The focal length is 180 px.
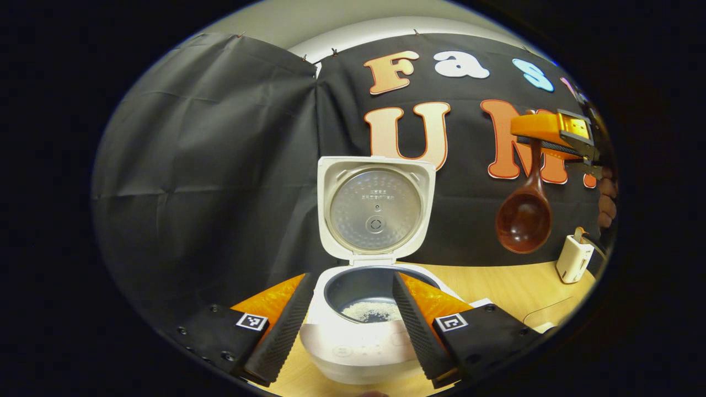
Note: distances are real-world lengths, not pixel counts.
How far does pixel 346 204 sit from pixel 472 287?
508 mm

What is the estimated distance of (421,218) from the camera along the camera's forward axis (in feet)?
1.160

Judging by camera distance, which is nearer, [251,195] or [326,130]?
[251,195]

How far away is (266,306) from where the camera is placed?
0.083 meters

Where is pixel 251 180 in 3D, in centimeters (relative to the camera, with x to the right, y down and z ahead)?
(-36.5, -8.8, 55.6)

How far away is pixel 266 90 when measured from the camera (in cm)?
58.0

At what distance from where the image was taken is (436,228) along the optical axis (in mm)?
568

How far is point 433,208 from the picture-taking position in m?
0.555

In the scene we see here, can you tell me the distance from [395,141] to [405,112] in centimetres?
14.0

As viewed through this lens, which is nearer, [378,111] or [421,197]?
[421,197]

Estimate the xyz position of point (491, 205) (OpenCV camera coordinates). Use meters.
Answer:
(0.455, 0.014, 0.448)

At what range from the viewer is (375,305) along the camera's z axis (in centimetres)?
32.8

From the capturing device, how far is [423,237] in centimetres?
36.2

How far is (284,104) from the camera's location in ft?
2.184

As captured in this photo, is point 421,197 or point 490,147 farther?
point 490,147

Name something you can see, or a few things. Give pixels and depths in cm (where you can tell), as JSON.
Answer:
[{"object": "rice cooker", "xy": [364, 331], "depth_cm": 13.1}, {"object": "wooden spoon", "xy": [524, 220]}]

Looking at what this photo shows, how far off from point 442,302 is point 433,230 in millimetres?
543

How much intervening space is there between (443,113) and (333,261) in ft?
2.675
